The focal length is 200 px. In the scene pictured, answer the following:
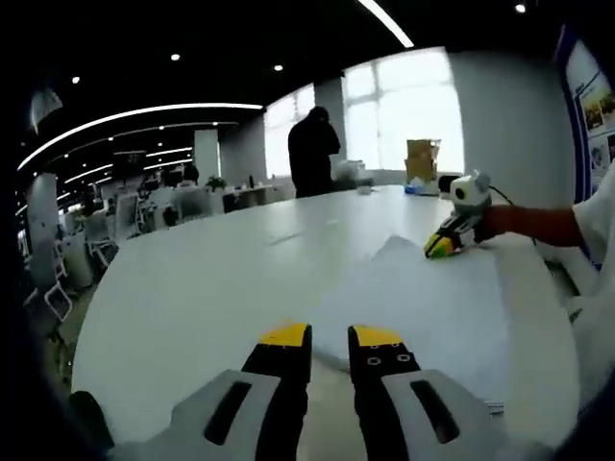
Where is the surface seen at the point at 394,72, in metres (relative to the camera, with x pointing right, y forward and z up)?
(0.961, 2.077, 2.234)

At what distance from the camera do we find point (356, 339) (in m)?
0.088

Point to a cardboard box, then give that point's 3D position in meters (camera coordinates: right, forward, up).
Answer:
(423, 158), at (0.820, 1.495, 0.610)

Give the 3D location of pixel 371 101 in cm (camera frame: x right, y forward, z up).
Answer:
(66.5, 248.5, 191.0)

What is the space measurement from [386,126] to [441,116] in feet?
2.637

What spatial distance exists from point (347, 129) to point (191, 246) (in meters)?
3.016

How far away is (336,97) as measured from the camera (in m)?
2.822

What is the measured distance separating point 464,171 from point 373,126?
142.7 centimetres

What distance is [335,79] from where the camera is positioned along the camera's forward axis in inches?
106.76

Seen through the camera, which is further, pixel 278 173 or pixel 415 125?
pixel 278 173

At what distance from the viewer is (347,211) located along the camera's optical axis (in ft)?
2.542

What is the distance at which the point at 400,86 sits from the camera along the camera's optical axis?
2114mm

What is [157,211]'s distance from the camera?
2.416m

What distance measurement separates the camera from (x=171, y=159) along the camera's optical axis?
455.6 cm

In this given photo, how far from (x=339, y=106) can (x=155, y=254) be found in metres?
3.278

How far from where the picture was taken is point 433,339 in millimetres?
157

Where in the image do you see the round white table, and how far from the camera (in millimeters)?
(192, 288), 263 millimeters

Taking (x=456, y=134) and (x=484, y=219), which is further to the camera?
(x=456, y=134)

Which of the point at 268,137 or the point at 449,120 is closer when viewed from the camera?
the point at 449,120
